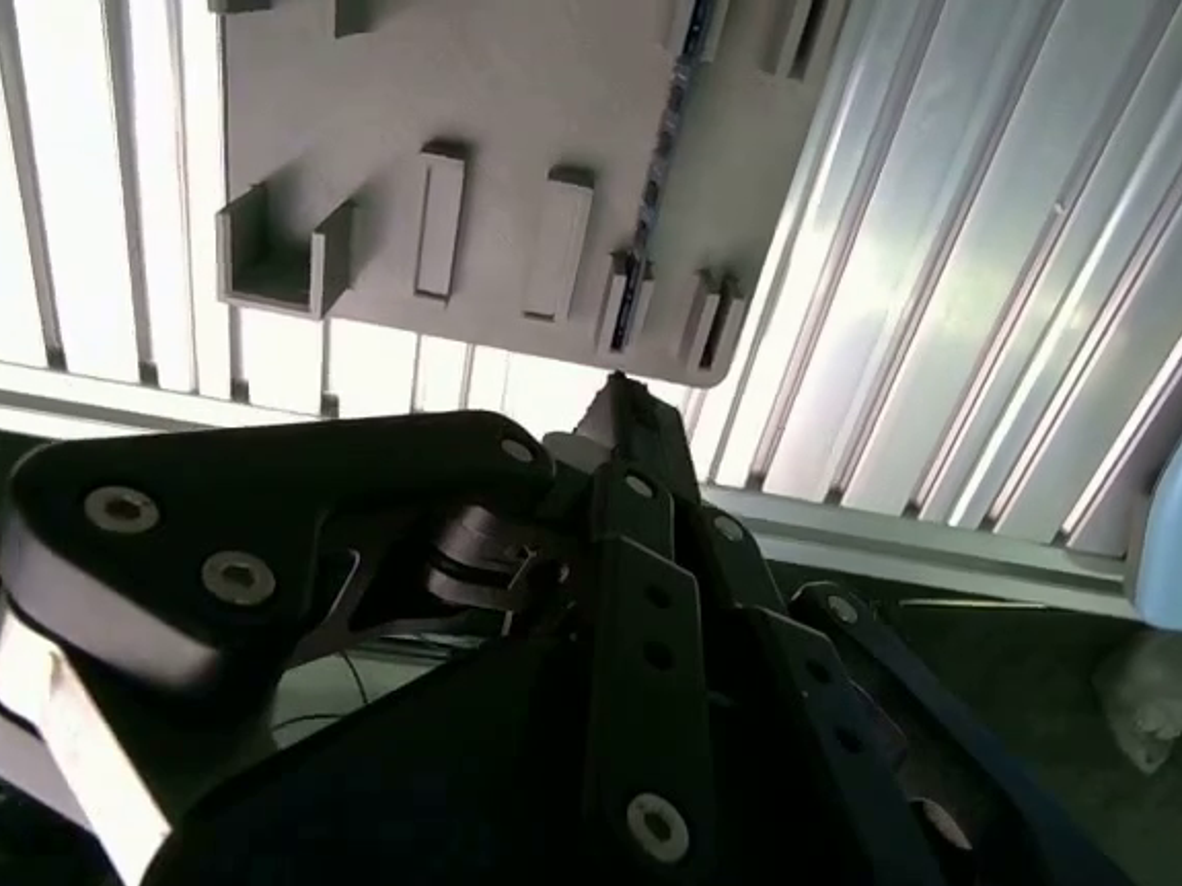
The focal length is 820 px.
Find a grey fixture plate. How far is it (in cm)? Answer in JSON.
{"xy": [543, 93], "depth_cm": 28.8}
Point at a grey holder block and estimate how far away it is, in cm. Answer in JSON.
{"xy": [264, 272], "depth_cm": 30.9}
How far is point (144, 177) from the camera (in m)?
0.312
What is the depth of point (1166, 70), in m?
0.287
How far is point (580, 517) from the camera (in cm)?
11.7
